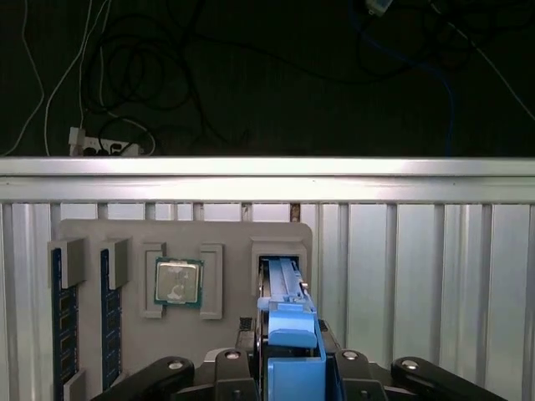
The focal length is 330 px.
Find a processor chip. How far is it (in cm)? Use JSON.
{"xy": [177, 287], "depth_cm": 25.7}
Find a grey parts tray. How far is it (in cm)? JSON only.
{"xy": [156, 330], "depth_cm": 27.1}
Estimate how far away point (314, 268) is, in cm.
27.7
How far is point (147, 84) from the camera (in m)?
1.090
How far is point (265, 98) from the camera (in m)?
1.087
